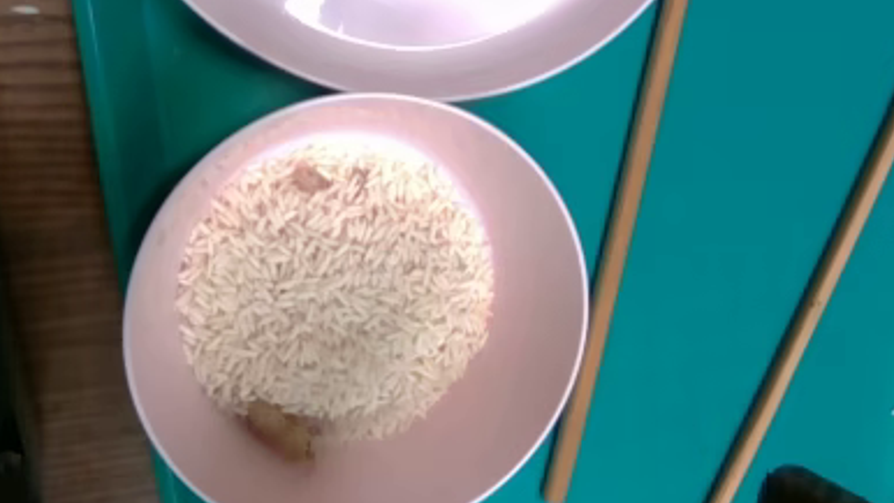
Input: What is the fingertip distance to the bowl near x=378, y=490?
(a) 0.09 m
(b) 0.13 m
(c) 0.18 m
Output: (b)
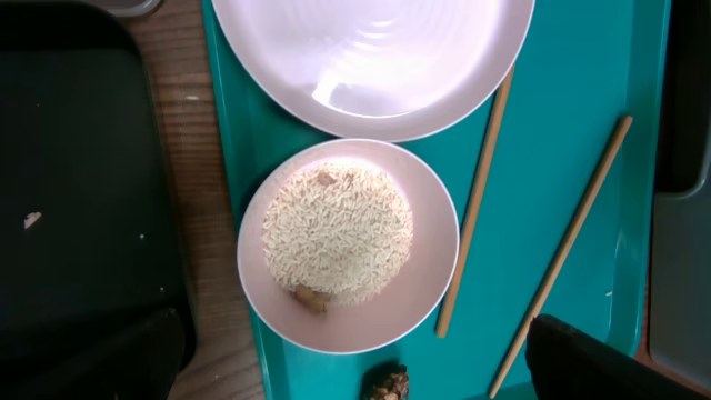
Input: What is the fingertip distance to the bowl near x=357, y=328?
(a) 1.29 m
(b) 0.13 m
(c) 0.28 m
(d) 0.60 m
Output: (b)
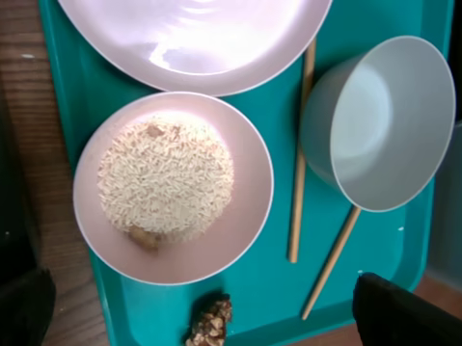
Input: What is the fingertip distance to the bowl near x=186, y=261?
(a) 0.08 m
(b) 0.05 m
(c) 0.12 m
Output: (c)
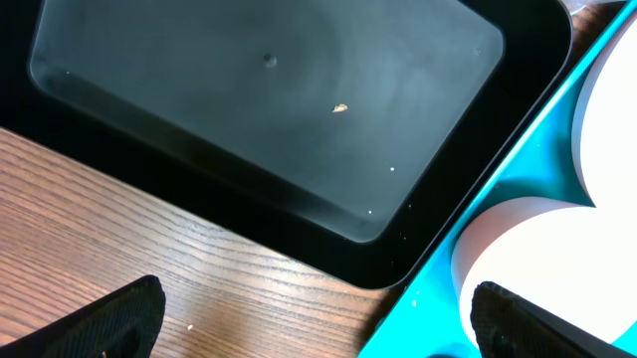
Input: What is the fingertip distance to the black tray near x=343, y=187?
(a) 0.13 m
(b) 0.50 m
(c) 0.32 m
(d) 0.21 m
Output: (a)
